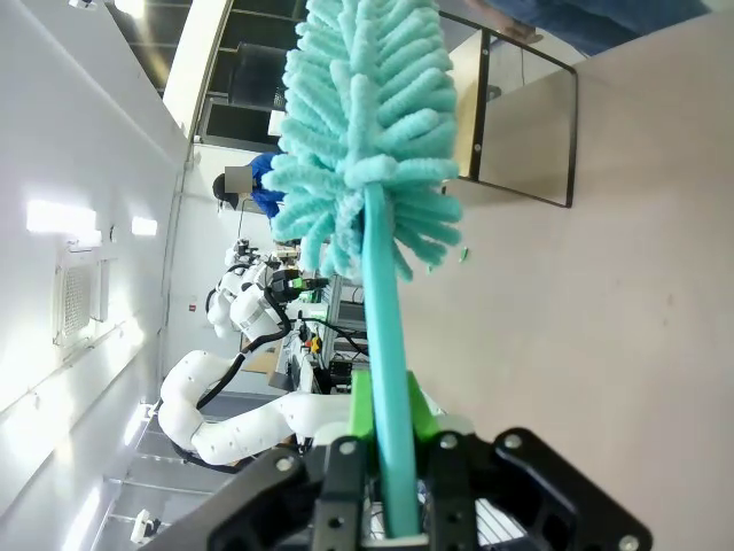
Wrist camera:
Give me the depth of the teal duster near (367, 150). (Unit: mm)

149 mm

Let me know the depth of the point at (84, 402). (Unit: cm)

273.2 cm

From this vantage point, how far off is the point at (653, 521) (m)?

0.295 m

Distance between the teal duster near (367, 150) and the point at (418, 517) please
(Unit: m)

0.126 m

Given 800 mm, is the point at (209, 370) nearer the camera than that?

No

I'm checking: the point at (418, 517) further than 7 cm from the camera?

Yes

